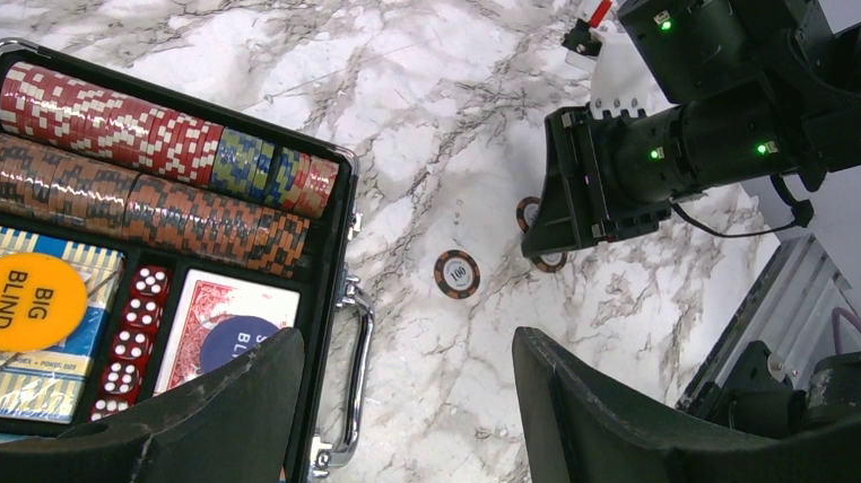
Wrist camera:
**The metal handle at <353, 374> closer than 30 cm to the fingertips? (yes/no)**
yes

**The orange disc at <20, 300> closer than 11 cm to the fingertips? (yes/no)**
no

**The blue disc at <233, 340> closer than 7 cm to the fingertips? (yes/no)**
no

